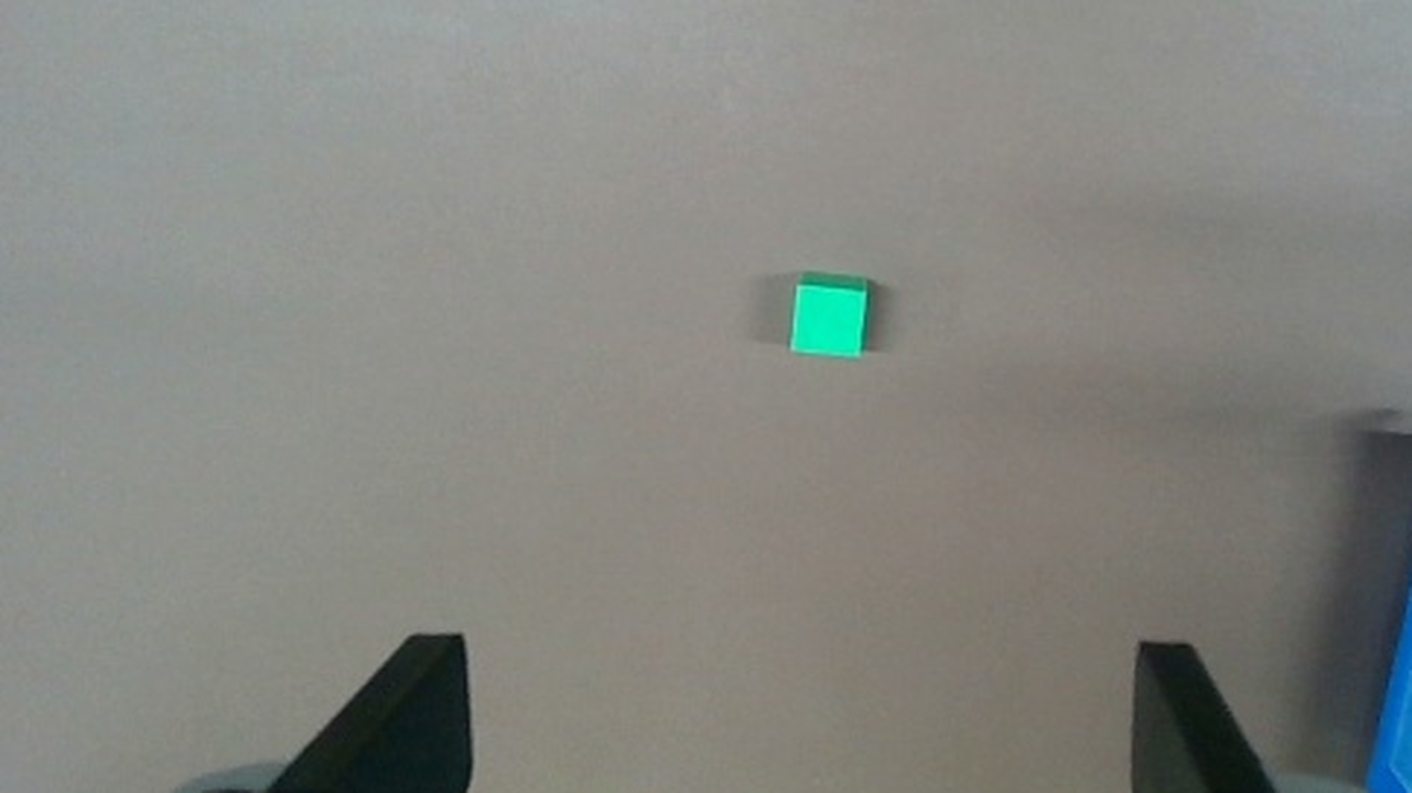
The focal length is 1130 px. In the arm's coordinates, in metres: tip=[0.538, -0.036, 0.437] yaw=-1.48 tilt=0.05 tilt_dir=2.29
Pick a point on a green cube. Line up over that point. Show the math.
Green cube: at (829, 316)
Going straight down, the gripper lands at: (892, 306)
Error right in the image ≈ -0.029 m
Error up in the image ≈ 0.001 m
Image right, in the arm's axes = (cos(yaw), sin(yaw)) = (cos(-1.48), sin(-1.48)) = (0.091, -0.996)
Image up, in the arm's axes = (-sin(yaw), cos(yaw)) = (0.996, 0.091)
Move = error right × image right + error up × image up = -0.029 × (0.091, -0.996) + 0.001 × (0.996, 0.091) = (-0.002, 0.029) m
Goal = tip + move = (0.538, -0.036) + (-0.002, 0.029) = (0.536, -0.007) m
Distance to move = √((-0.002)² + 0.029²) = 0.029 m
Already lined up (within 0.02 m)? 0.029 ≥ 0.02, so no
